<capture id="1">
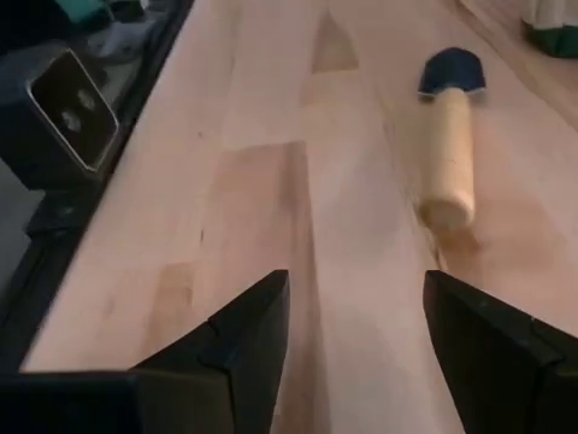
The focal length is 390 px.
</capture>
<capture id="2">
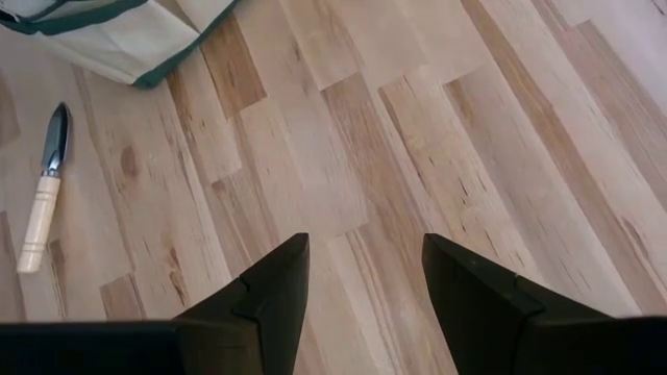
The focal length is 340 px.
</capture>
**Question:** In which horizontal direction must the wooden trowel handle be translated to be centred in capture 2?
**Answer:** right

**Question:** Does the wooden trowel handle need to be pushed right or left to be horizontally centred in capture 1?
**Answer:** left

